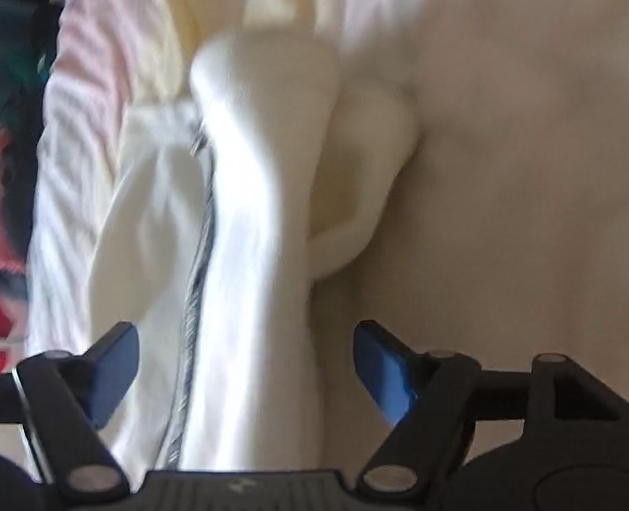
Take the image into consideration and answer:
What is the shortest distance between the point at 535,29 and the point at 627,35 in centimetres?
3.2

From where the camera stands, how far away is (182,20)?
30.4cm

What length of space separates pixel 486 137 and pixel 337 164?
50 millimetres

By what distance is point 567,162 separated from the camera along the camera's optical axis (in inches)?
5.20

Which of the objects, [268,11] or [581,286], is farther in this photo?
[268,11]

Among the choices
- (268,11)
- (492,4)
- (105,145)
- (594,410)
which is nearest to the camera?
(594,410)

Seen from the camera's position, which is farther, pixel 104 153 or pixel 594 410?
pixel 104 153

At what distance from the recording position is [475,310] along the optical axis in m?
0.16

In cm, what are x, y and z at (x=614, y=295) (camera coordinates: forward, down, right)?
(11.9, 1.2, 8.1)

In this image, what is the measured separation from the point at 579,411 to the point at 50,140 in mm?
610

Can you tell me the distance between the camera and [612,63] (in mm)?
117

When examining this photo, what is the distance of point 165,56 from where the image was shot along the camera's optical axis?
328mm

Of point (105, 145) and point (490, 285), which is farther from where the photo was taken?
point (105, 145)

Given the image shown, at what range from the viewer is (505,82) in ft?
0.48

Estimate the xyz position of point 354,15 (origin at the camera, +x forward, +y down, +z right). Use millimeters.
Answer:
(202, -103, 20)

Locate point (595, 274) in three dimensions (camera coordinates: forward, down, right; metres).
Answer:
(0.125, 0.007, 0.078)

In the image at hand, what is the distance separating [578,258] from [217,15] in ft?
0.83

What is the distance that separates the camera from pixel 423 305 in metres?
0.17

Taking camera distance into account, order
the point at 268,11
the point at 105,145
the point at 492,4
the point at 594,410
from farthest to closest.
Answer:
the point at 105,145
the point at 268,11
the point at 492,4
the point at 594,410

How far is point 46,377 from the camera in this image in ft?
0.26

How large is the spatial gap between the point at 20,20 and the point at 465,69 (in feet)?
5.24

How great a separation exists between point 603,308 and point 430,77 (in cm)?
9.9

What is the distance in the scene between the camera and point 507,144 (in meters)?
0.15
